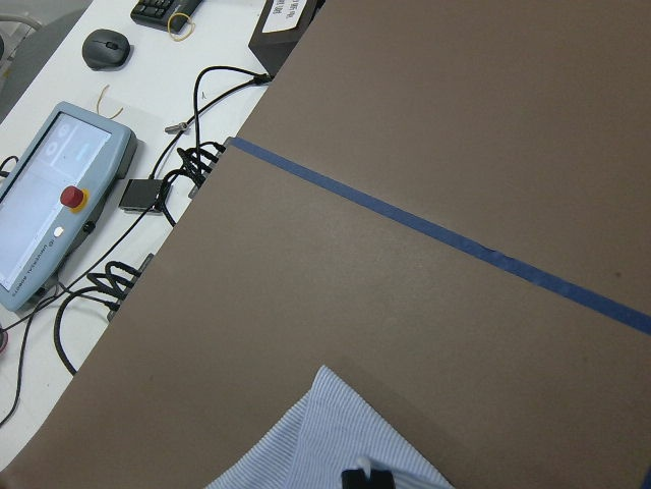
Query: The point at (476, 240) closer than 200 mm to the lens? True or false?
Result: False.
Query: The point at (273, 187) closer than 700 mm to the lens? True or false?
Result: True.
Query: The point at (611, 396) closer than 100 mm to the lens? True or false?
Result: False.
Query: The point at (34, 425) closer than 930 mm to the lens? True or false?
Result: True.
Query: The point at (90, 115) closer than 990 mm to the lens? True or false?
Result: True.
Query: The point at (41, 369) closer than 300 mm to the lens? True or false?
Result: False.
